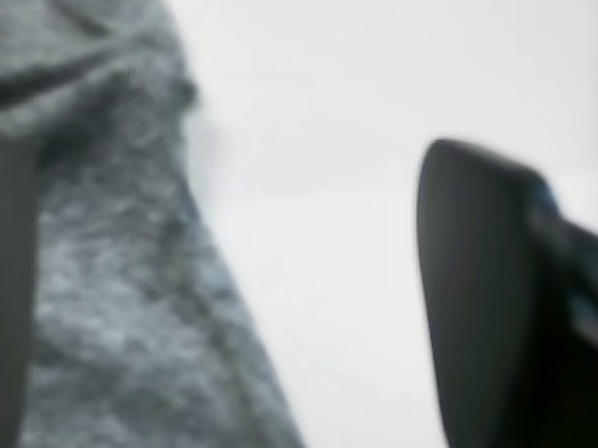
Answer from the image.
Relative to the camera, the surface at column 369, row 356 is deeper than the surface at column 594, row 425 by 5 inches.
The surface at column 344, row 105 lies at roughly 9 inches from the camera.
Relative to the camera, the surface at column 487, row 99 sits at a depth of 9 inches.
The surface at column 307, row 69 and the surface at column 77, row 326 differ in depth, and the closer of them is the surface at column 77, row 326.
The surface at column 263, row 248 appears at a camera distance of 8 inches.
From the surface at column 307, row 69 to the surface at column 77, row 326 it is 4 inches.
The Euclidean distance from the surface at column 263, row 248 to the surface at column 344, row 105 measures 2 inches.
